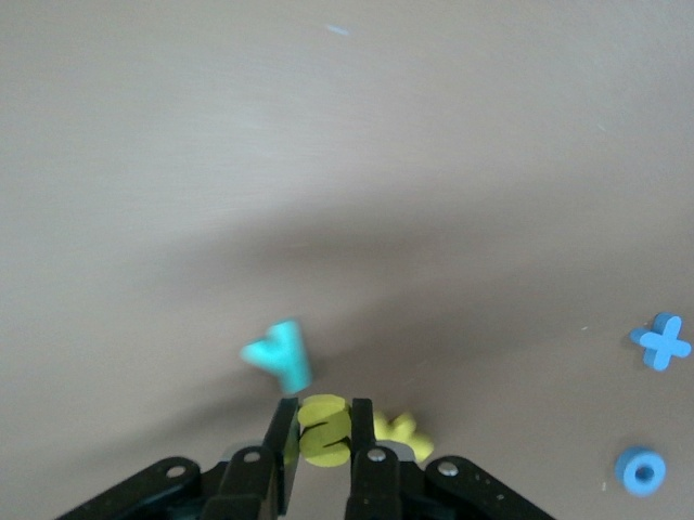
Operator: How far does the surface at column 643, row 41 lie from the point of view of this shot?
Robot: 0.197 m.
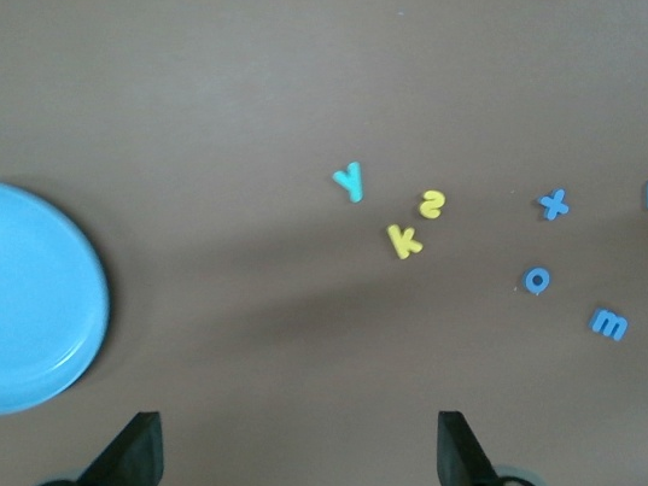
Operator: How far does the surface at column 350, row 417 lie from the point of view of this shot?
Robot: 0.462 m.
